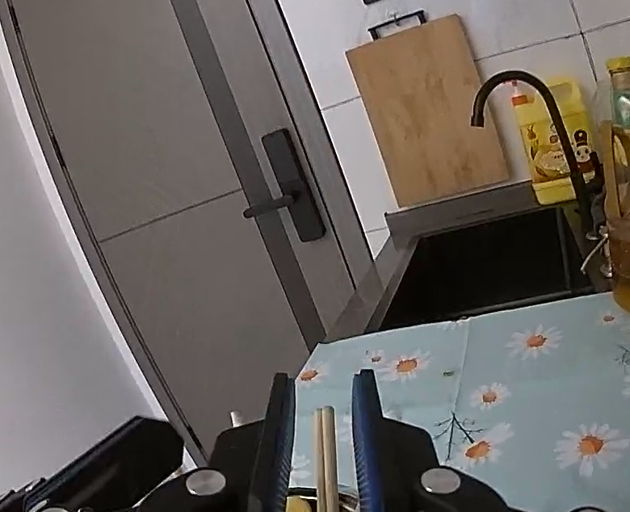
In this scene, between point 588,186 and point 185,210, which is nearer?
point 588,186

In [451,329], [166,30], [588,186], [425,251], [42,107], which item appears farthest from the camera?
[42,107]

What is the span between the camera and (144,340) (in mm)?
1601

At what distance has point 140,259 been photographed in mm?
1468

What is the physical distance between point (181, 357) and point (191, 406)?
216 millimetres

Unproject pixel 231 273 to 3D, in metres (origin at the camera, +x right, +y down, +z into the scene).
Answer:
(-0.233, 0.048, 1.370)

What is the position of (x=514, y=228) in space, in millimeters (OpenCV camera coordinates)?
(401, -56, 946)

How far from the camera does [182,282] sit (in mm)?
1445

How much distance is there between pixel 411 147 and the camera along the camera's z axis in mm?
1029

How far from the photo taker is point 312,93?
3.568ft

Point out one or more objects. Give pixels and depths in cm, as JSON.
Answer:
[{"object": "pale blue daisy-print cloth", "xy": [558, 385], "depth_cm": 42.4}, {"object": "black faucet", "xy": [562, 133], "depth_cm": 78.4}]

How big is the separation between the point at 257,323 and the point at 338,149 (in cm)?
56.8

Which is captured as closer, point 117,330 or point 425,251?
point 425,251

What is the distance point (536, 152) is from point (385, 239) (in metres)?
0.41

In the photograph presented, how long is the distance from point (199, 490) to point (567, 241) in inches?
38.30

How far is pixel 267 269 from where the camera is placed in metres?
1.32

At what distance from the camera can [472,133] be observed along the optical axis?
972mm

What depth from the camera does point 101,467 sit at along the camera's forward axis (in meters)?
0.12
